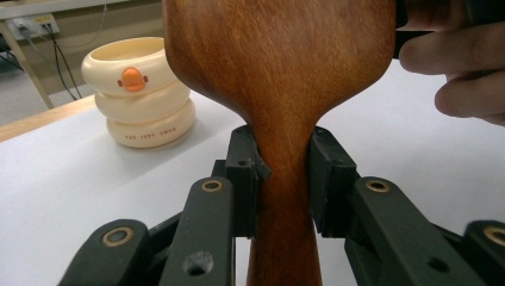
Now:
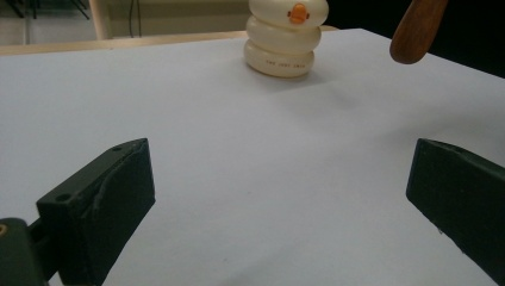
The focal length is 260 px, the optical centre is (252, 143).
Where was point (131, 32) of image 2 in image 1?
[65, 86]
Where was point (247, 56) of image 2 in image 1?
[111, 131]
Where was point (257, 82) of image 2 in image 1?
[122, 165]
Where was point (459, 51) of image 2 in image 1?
hidden
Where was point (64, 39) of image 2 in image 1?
[9, 105]
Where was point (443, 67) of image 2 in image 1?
hidden
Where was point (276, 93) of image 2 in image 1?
[141, 177]
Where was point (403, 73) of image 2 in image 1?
hidden
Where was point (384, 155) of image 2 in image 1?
hidden
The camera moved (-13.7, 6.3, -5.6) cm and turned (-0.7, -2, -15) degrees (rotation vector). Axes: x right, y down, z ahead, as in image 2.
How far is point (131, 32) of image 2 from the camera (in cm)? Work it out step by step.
Same point in image 1: (65, 86)
Lens distortion: small
With the camera's turn undone = (65, 86) rotated by (0.7, 2, 15) degrees = (99, 40)
Disparity in x = 99 - 131 = -32 px
Pixels from centre = 99 - 252 = -153 px
Depth = (focal length * move right - pixels from centre * move ahead) / disparity = (260 * (-13.7) - (-153) * (-5.6)) / (-32) = (-3562 - 856.8) / (-32) = -4418.8 / (-32) = 138.1 cm
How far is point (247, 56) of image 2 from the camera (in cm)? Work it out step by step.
Same point in image 1: (111, 131)
Lens distortion: small
With the camera's turn undone = (111, 131) rotated by (0.7, 2, 15) degrees = (130, 94)
Disparity in x = 130 - 247 = -117 px
Pixels from centre = 130 - 252 = -122 px
Depth = (focal length * move right - pixels from centre * move ahead) / disparity = (260 * (-13.7) - (-122) * (-5.6)) / (-117) = (-3562 - 683.2) / (-117) = -4245.2 / (-117) = 36.3 cm
